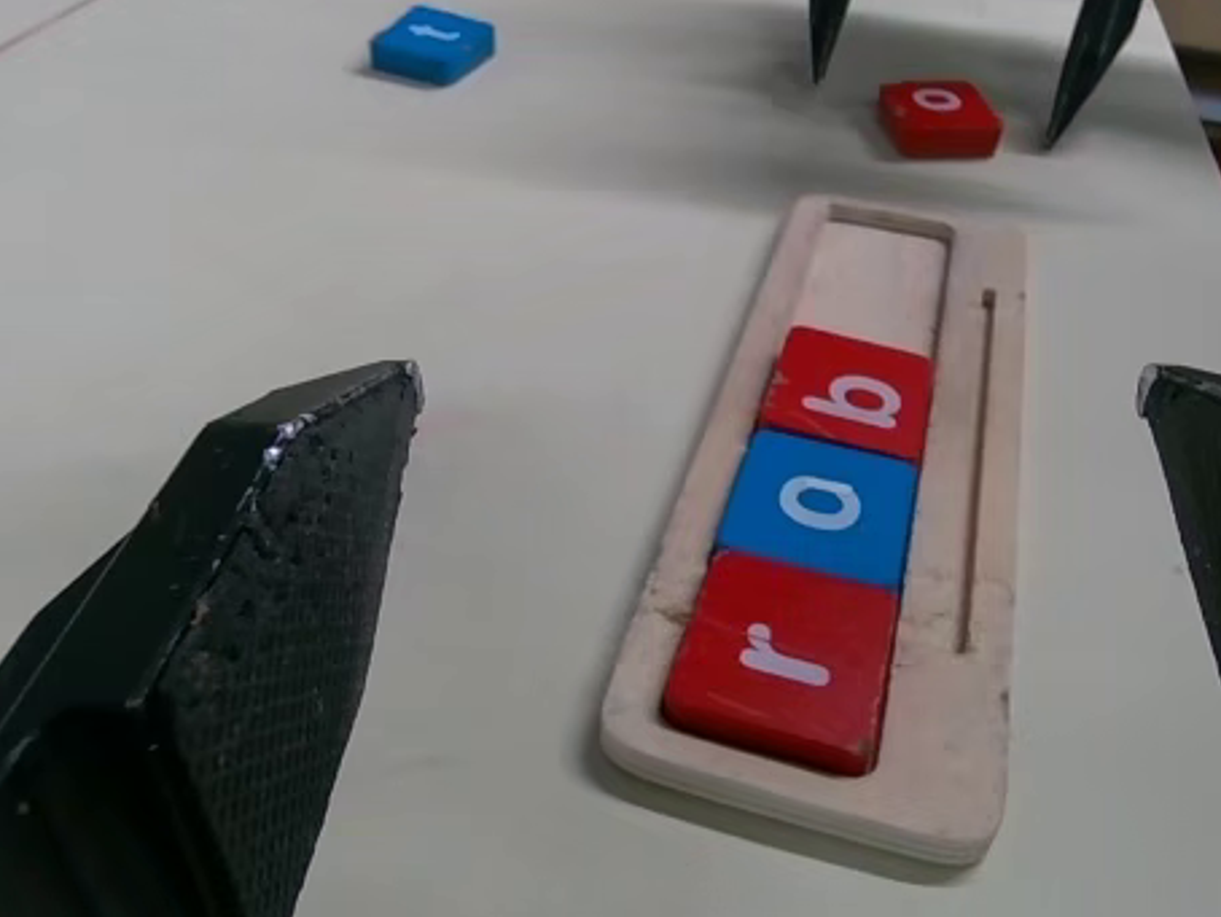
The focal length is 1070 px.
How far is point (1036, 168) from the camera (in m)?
0.32
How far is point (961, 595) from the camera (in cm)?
18.1
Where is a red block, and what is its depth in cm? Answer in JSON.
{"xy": [778, 676], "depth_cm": 16.0}
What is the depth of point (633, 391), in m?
0.22
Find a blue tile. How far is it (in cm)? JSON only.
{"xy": [813, 506], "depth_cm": 18.9}
